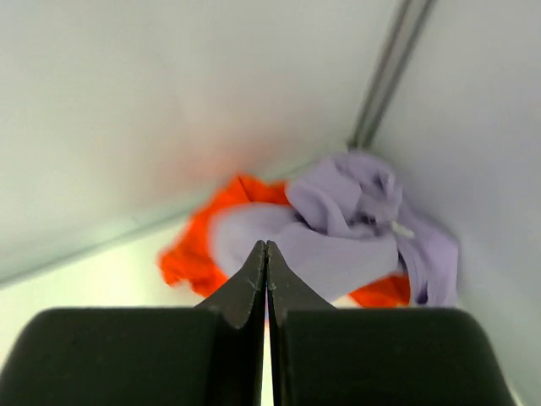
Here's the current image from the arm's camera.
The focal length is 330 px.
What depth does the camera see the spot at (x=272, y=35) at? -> 32.8 cm
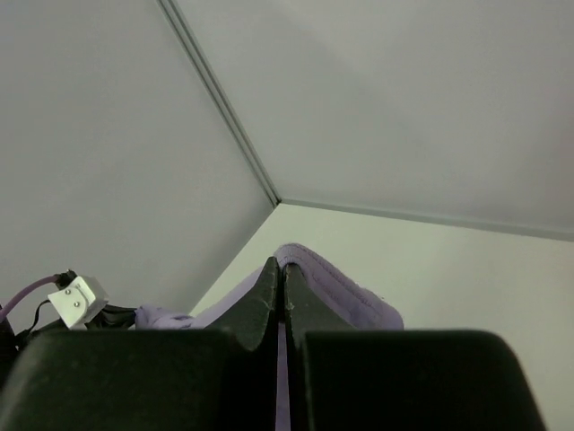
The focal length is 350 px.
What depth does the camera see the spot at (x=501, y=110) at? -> 58.0 cm
